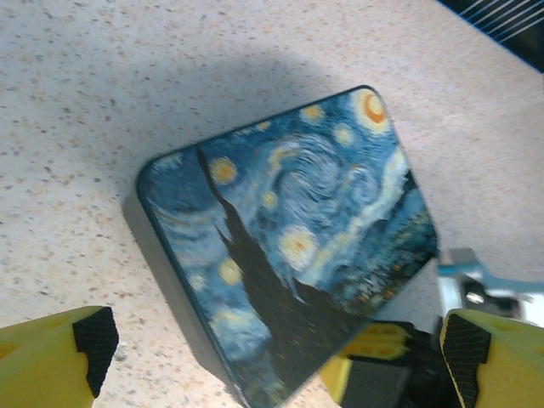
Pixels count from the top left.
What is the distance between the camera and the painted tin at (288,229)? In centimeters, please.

17.1

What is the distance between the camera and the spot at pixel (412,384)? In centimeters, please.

19.8

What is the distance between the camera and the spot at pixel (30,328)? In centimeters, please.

7.6

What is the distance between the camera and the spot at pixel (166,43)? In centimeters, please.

23.6

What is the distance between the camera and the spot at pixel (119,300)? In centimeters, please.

19.3

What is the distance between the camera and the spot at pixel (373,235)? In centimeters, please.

20.1

